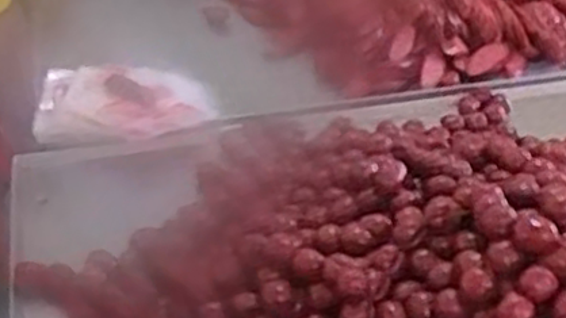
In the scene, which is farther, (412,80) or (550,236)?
(412,80)

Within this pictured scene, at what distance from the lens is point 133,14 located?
5.314ft

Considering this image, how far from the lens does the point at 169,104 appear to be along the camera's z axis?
123.3cm

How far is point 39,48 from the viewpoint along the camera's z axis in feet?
5.230

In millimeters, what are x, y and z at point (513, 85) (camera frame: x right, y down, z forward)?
(363, -115, 1371)

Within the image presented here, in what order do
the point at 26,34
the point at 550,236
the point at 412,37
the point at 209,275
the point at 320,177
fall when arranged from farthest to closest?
1. the point at 26,34
2. the point at 412,37
3. the point at 320,177
4. the point at 209,275
5. the point at 550,236

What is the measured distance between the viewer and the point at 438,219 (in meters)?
0.899

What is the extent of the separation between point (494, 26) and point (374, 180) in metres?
0.537

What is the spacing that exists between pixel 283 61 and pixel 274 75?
0.031 metres

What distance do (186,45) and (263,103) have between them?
222 mm

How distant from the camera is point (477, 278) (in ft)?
2.681

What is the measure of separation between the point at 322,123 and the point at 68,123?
1.179ft

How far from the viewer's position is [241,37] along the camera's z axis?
4.890 ft

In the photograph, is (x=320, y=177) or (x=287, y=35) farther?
(x=287, y=35)

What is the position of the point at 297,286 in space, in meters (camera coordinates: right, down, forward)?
(0.015, 0.132, 0.902)

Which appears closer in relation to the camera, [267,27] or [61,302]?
[61,302]

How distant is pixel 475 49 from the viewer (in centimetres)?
137.8

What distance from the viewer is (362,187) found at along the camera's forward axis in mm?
1008

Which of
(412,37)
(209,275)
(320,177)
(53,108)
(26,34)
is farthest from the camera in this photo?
(26,34)

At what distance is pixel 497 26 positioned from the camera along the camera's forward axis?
1.417 meters

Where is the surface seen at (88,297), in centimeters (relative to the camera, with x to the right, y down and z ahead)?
(-21.7, 15.4, 97.2)

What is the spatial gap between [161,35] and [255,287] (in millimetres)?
772

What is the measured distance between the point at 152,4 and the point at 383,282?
93.4 centimetres
